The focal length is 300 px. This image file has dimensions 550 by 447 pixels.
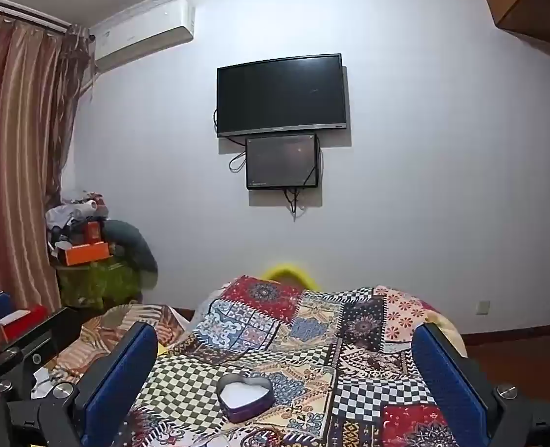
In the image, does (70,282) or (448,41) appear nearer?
(448,41)

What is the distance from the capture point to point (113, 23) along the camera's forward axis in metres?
1.803

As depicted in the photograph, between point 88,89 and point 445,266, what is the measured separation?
2.907m

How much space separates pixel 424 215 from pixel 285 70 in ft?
3.673

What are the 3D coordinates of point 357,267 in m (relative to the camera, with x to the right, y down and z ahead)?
(0.464, 0.245, 1.655)

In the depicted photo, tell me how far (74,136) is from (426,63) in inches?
103.23

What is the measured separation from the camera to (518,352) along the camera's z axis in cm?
131.8

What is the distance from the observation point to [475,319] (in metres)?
1.507

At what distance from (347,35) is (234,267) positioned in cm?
157.5

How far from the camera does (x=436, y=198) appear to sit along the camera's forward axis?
1500 mm

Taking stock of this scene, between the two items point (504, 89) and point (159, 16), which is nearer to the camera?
point (504, 89)

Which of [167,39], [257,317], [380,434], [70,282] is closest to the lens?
[380,434]

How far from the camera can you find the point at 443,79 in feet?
4.609

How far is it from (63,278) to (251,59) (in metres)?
1.815

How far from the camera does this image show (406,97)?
4.844 feet

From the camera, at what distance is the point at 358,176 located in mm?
1595

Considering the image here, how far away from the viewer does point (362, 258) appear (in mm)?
1643

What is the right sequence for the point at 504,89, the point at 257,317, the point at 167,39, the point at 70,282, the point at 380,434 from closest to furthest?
the point at 380,434
the point at 257,317
the point at 504,89
the point at 70,282
the point at 167,39

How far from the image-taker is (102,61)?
1834 mm

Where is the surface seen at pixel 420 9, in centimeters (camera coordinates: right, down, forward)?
(88.4, -135.1, 137.0)

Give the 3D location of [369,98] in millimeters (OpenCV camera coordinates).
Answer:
(519, -702, 1528)

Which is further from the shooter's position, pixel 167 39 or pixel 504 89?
pixel 167 39

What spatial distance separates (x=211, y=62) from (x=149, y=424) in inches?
75.28
